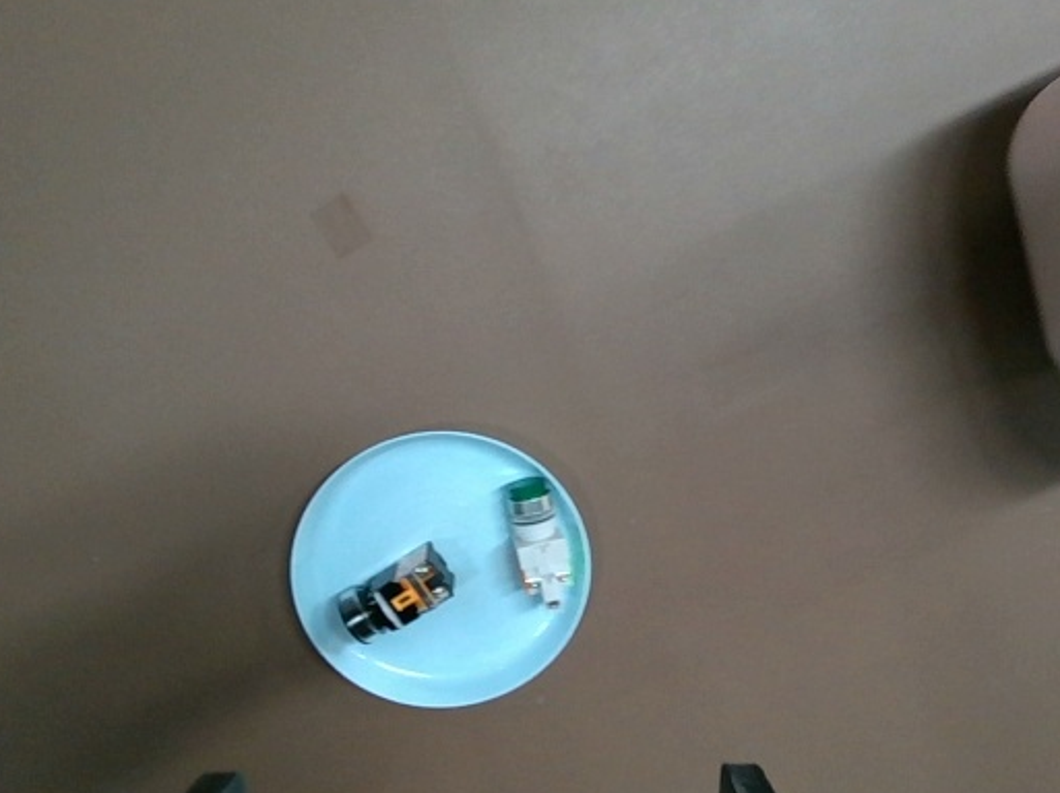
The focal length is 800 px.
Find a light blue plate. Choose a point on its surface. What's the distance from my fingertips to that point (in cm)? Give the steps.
Where the fingertips would meet: pixel (489, 783), depth ≈ 16.4 cm
Light blue plate: pixel (420, 488), depth ≈ 49.8 cm
Ahead = object depth − fingertip depth = 49.8 − 16.4 = 33.4 cm
Right of the fingertips ≈ -6.4 cm
Down from the fingertips ≈ -5.8 cm
Total distance = √(ahead² + right² + down²) = √(33.4² + (-6.4)² + (-5.8)²) = 34.5 cm
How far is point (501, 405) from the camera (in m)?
0.493
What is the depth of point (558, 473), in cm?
50.9
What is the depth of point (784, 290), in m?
0.495
